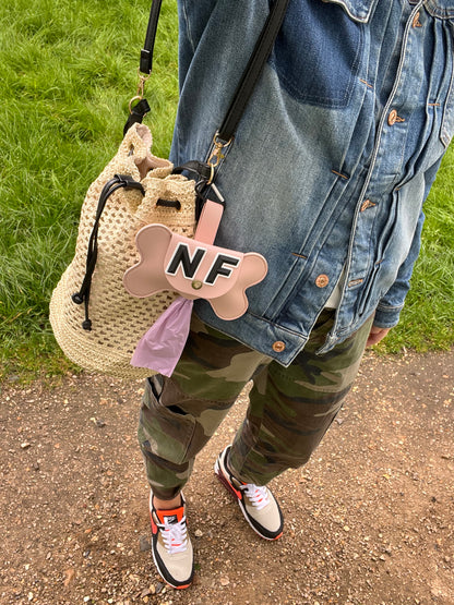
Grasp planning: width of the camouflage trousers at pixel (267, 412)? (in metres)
0.388
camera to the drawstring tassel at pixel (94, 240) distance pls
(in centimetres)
107.1
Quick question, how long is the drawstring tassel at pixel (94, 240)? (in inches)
8.0
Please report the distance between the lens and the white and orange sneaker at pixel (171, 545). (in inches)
63.0
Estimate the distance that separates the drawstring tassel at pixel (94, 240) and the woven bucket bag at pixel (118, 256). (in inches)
1.5
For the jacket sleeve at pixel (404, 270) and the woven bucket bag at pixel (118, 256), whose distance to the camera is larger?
jacket sleeve
